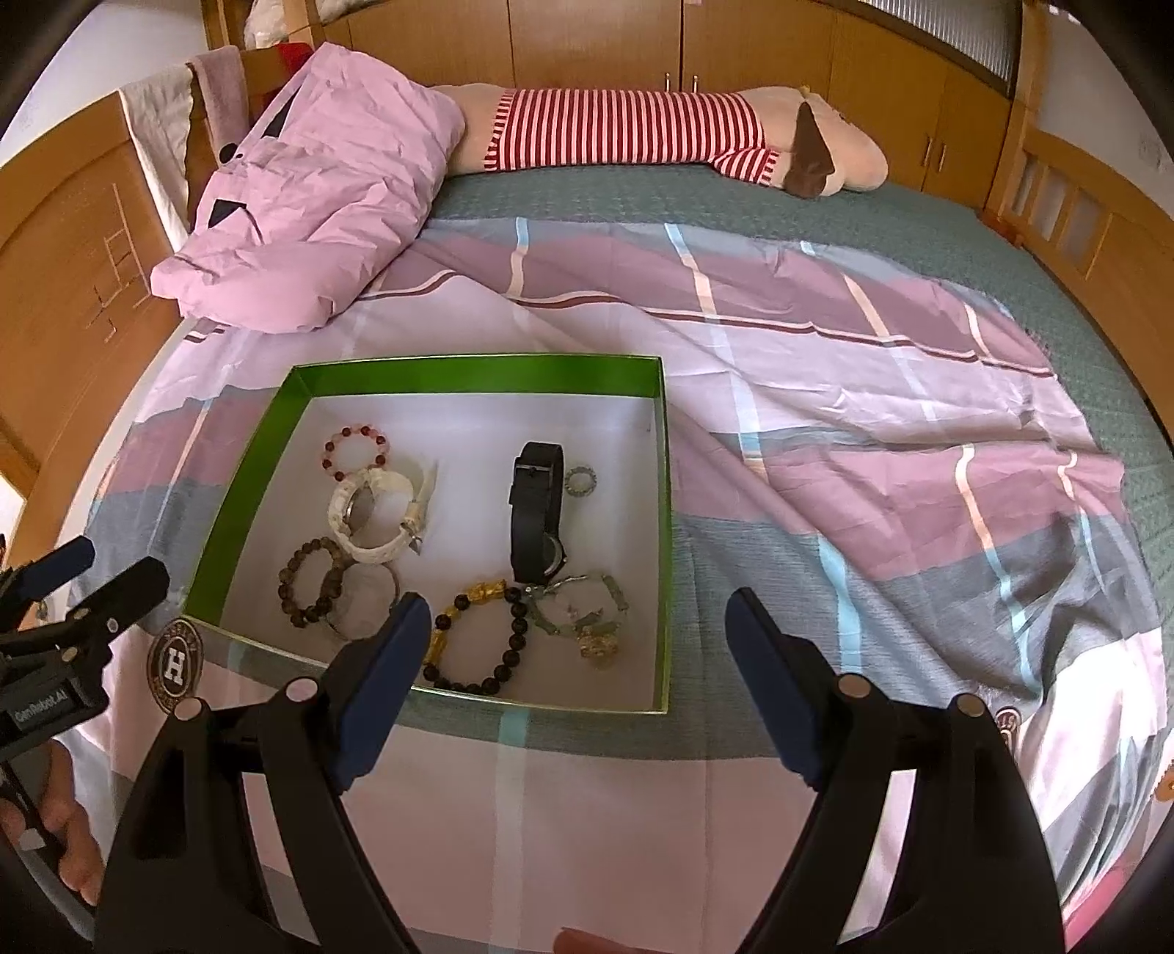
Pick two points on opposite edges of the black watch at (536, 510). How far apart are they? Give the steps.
True size ≈ 8.2 cm
Edge pixels: (535, 442), (538, 585)
Size in pixels = √((538 - 535)² + (585 - 442)²) = 143 px
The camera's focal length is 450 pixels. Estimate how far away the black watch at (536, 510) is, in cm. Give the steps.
Depth = focal length · true size / size in pixels = 450 · 8.2 / 143 = 25.8 cm
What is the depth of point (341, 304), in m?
0.437
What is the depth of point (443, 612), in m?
0.252
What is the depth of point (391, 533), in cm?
28.5
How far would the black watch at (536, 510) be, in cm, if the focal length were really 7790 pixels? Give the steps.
Depth = focal length · true size / size in pixels = 7790 · 8.2 / 143 = 446.7 cm
